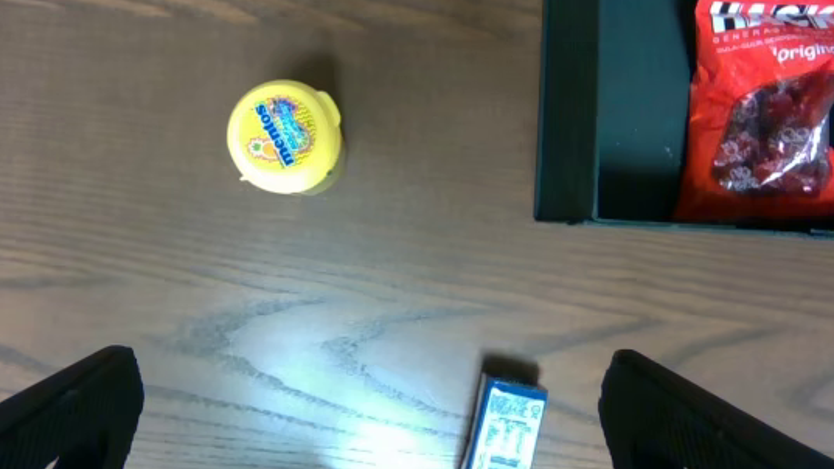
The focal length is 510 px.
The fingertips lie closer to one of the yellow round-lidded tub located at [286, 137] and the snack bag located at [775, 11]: the yellow round-lidded tub.
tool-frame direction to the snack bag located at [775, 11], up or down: Up.
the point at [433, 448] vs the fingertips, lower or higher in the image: Lower.
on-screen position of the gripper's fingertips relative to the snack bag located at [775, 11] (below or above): Below.
